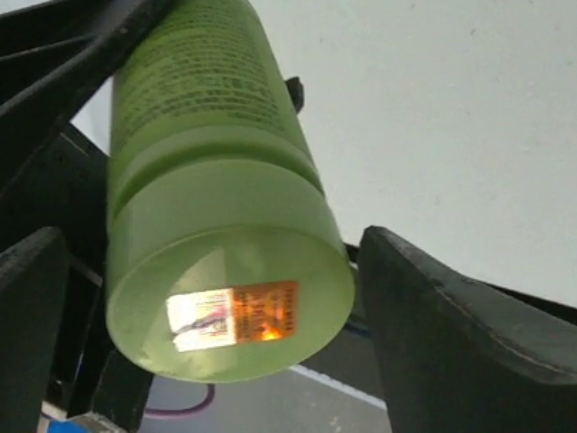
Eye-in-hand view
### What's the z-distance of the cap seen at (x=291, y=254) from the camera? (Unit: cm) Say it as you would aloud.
eleven centimetres

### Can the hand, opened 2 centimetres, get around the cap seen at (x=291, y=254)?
no

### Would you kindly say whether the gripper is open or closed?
Open

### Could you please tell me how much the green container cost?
I'm afraid the photo can't show what the green container cost.

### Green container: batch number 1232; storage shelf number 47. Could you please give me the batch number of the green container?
Batch number 1232

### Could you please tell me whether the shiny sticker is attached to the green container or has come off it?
Attached to it

